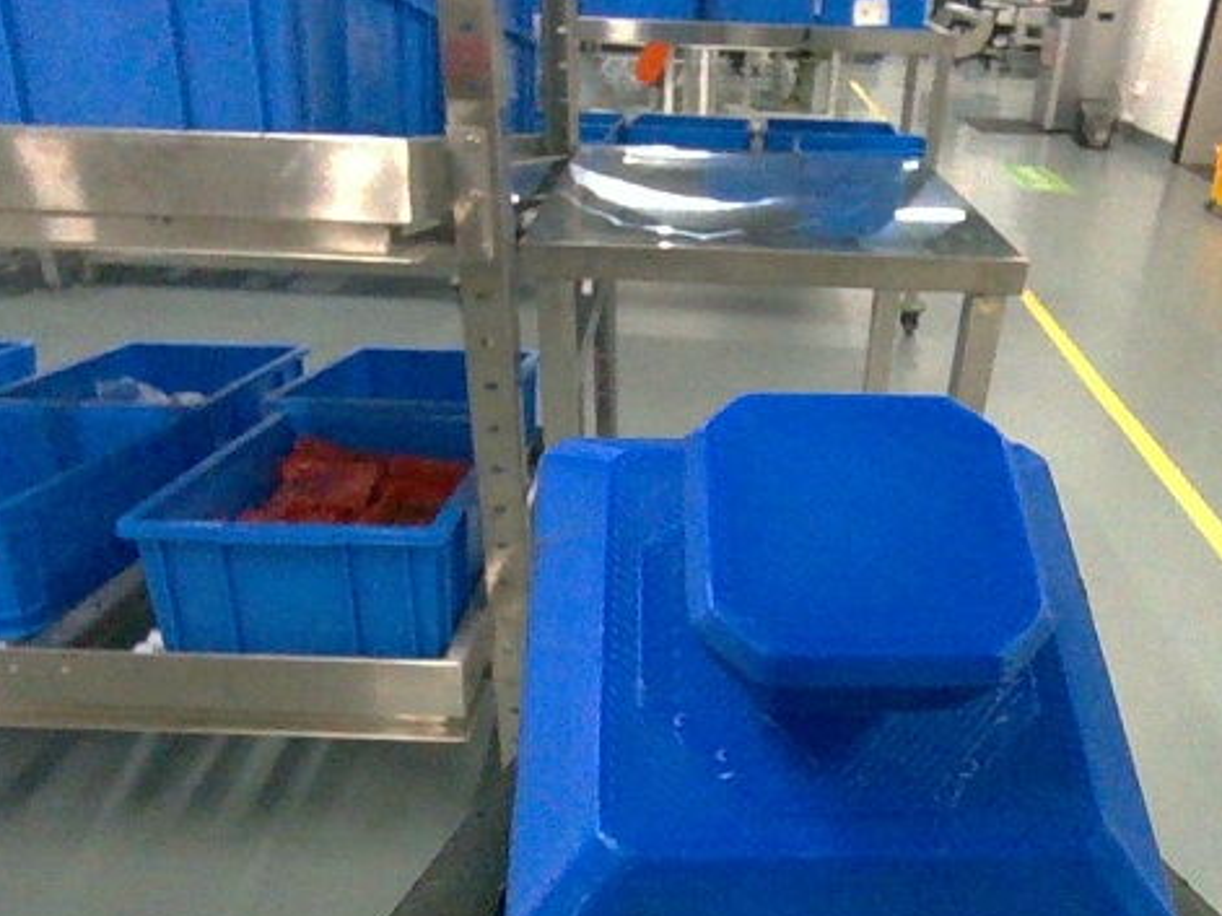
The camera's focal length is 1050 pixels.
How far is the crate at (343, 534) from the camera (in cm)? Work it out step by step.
True span ≈ 36.7 cm
Opposite edges: (123, 534), (476, 534)
Apparent span = 476 − 123 = 353 px
Depth = focal length × true span ÷ apparent span = 1050 × 36.7 ÷ 353 = 109.2 cm
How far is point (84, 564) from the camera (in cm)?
127.0
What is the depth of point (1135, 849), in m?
0.067
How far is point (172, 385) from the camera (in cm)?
191.8
